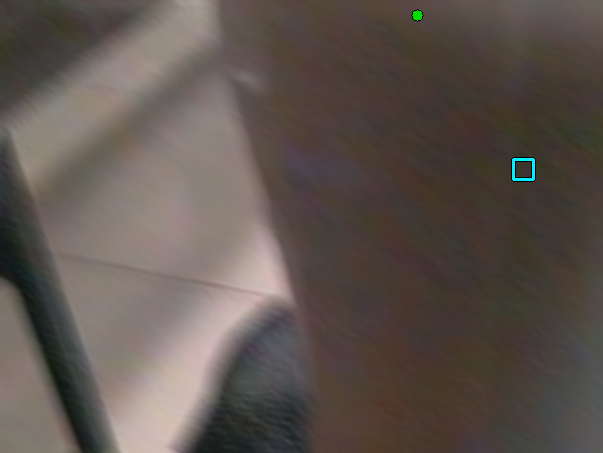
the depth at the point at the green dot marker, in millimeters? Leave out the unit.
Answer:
58
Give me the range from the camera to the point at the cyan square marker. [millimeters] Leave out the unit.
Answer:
59
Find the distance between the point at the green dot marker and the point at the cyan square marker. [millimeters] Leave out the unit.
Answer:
12
